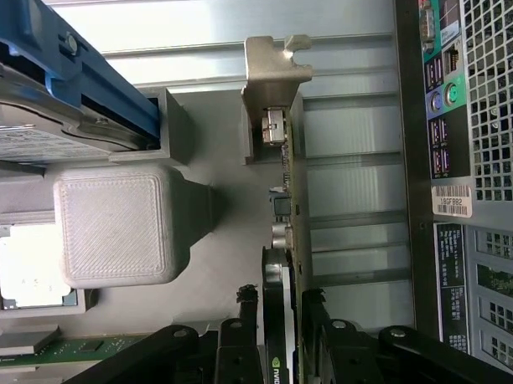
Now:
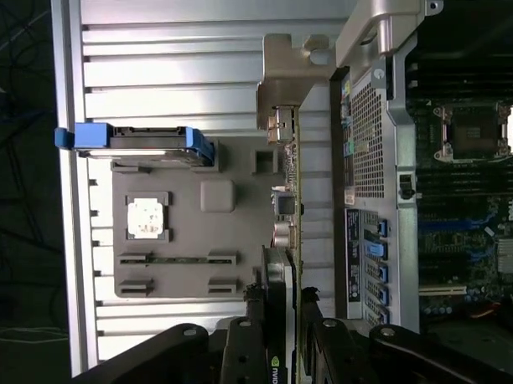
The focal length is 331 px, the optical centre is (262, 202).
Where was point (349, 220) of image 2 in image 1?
[443, 246]
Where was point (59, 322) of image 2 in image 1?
hidden
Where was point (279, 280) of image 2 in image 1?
moved
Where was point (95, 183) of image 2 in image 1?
out of view
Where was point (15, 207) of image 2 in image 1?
out of view
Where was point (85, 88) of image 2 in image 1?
out of view
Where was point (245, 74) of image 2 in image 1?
out of view
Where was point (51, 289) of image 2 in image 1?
hidden
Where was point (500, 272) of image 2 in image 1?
out of view
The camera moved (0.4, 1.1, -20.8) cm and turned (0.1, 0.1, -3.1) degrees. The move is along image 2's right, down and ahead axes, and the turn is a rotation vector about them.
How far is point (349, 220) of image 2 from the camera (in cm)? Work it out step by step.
Same point in image 1: (443, 246)
Lens distortion: small
Without the rotation = (443, 246) rotated by (-0.1, -0.1, 3.1) degrees = (440, 256)
Disparity in x = 440 - 349 = 91 px
Pixels from centre = 440 - 262 = 178 px
Depth = (focal length × move right - pixels from centre × move ahead) / disparity = (331 × 0.4 - 178 × (-20.8)) / 91 = (132.4 - (-3702.4)) / 91 = 3834.8 / 91 = 42.1 cm
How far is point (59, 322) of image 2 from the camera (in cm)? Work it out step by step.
Same point in image 1: hidden, so can't triangulate
Depth by eye ≈ 126.7 cm
